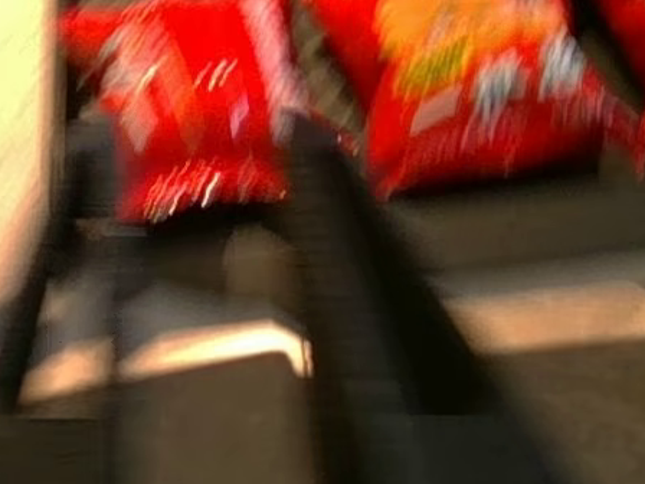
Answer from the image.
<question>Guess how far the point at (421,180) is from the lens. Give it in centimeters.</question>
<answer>Estimated at 32.0 centimeters.</answer>
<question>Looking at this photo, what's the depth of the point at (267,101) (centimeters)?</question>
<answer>It's about 33.1 centimeters away.</answer>
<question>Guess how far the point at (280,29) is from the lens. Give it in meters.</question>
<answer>Close to 0.356 meters.</answer>
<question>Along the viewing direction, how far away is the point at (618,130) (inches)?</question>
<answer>Close to 12.8 inches.</answer>
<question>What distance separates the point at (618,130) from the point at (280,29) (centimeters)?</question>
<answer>approx 12.3 centimeters</answer>
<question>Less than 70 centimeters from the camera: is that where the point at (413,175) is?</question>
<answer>Yes.</answer>
